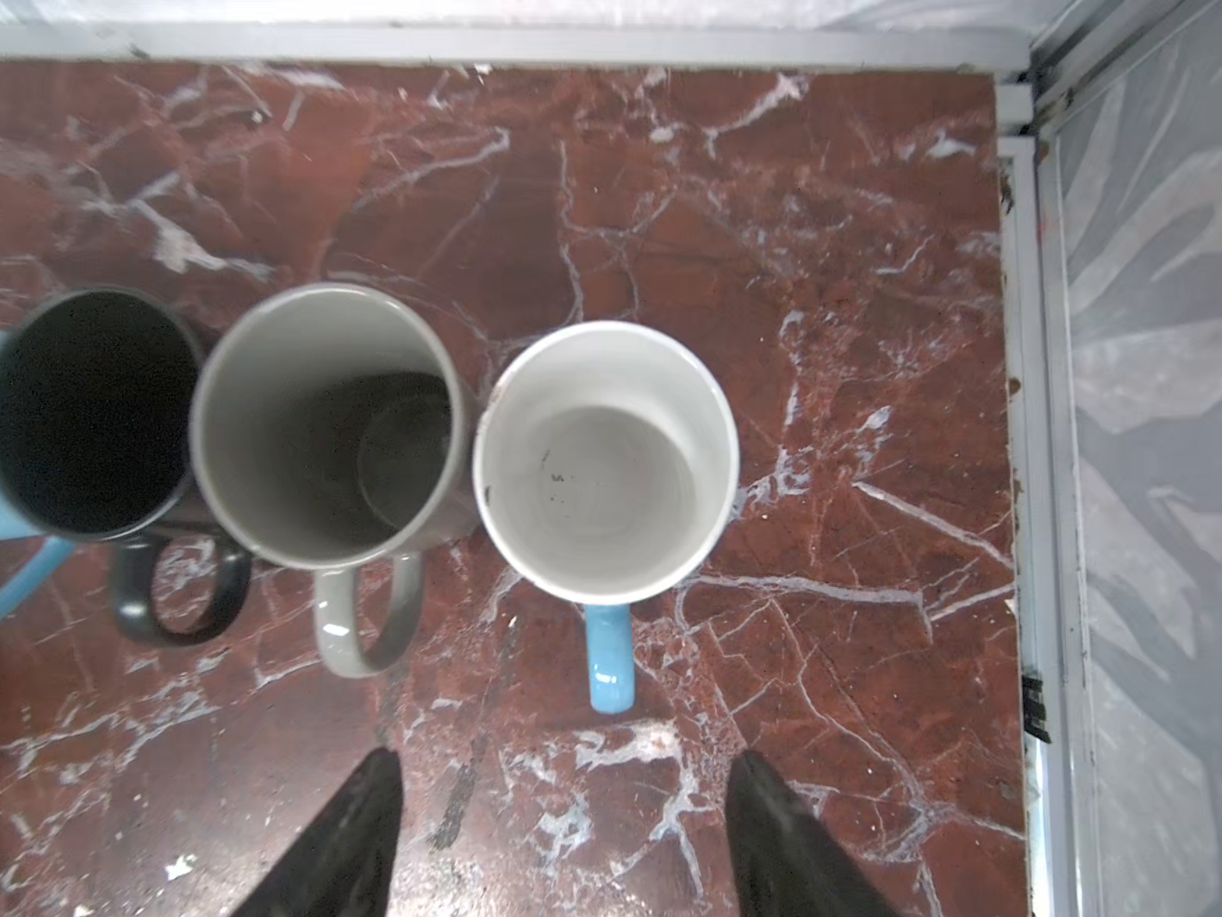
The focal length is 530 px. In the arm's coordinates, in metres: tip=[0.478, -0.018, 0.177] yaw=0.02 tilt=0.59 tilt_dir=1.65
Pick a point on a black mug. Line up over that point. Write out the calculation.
Black mug: pixel (86, 413)
Spot straight below the gripper: (564, 625)
Offset right in the image ≈ -0.185 m
Offset up in the image ≈ 0.086 m
Image right, in the arm's axes = (cos(yaw), sin(yaw)) = (cos(0.02), sin(0.02)) = (1.000, 0.020)
Image up, in the arm's axes = (-sin(yaw), cos(yaw)) = (-0.020, 1.000)
Move = offset right × image right + offset up × image up = -0.185 × (1.000, 0.020) + 0.086 × (-0.020, 1.000) = (-0.187, 0.082) m
New position = tip + move = (0.478, -0.018) + (-0.187, 0.082) = (0.291, 0.064) m
Distance to move = √((-0.187)² + 0.082²) = 0.204 m
Already lined up (within 0.02 m)? 0.204 ≥ 0.02, so no
